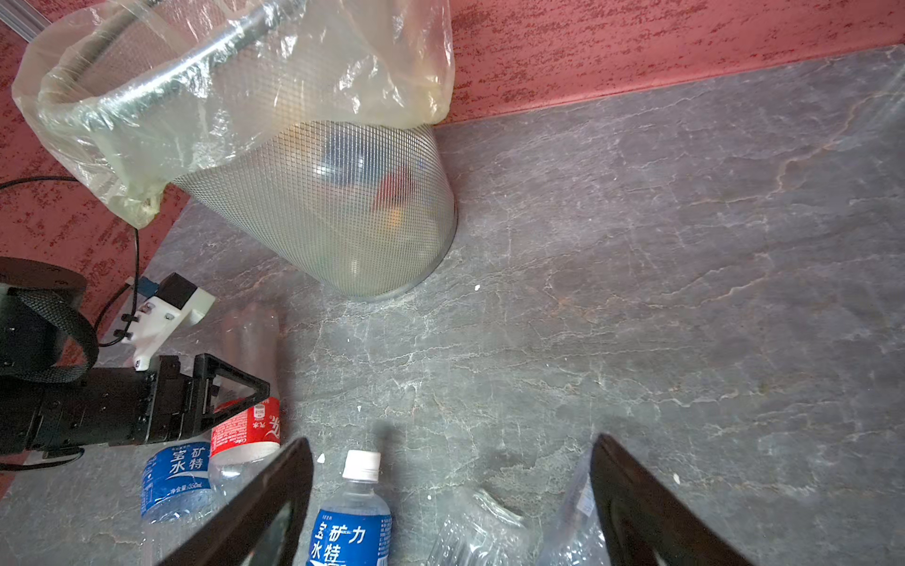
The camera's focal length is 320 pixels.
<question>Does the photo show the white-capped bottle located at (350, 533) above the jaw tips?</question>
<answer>no</answer>
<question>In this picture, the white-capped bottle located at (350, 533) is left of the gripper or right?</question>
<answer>left</answer>
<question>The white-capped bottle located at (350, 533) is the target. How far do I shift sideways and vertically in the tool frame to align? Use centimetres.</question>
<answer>7.1 cm to the left, 18.5 cm down</answer>
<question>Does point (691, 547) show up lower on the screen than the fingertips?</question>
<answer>yes</answer>
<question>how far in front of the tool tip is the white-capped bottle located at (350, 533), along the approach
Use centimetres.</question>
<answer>about 7.2 cm</answer>
